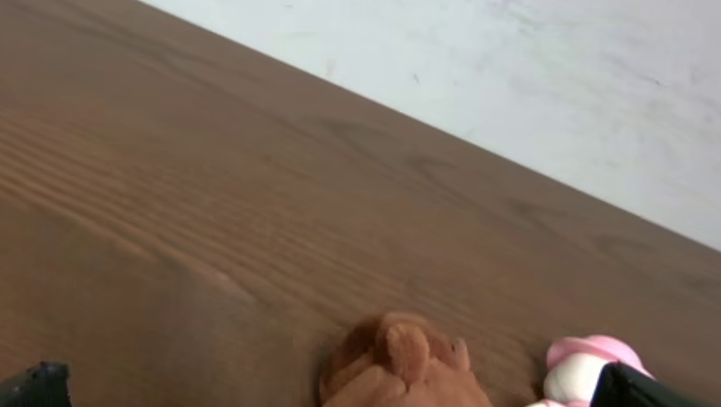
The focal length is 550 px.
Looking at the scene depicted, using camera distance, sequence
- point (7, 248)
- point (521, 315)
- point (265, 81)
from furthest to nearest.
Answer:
1. point (265, 81)
2. point (521, 315)
3. point (7, 248)

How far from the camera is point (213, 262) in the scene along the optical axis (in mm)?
323

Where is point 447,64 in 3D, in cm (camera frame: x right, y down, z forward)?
(9.0, -14.6, 57.6)

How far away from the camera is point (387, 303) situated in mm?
357

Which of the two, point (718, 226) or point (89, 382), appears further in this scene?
point (718, 226)

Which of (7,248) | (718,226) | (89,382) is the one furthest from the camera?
(718,226)

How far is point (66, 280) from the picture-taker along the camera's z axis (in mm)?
271

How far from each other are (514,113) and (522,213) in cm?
12.3

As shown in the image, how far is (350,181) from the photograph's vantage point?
0.456 m

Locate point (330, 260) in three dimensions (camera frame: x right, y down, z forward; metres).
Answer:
(-0.021, 0.039, 0.369)

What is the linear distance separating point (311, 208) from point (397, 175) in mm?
120

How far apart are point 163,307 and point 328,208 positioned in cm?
16.2

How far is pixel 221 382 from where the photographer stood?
263 millimetres

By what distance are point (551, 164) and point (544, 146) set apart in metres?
0.025

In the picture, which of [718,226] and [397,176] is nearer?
[397,176]

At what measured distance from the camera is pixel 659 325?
1.549 ft

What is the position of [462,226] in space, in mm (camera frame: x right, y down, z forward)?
(86, 20, 472)

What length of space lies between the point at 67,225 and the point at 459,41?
0.416 meters

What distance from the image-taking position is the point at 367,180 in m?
0.470

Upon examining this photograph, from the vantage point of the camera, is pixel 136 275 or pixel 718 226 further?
pixel 718 226

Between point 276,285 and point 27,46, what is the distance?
11.79 inches

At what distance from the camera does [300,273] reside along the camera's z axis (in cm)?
34.6

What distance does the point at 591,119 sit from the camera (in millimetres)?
592
